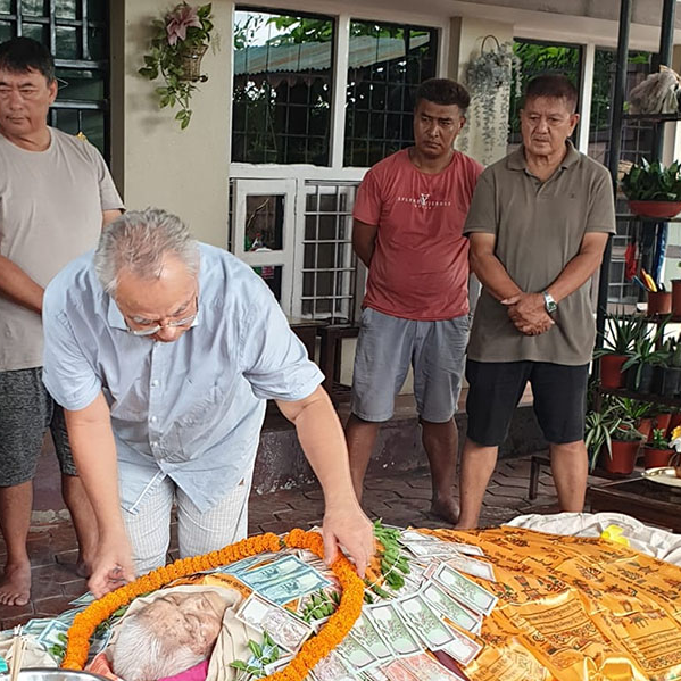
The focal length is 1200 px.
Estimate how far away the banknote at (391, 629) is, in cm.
288.9
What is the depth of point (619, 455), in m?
6.58
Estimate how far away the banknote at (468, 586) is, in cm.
310.4
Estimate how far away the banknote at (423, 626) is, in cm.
294.1
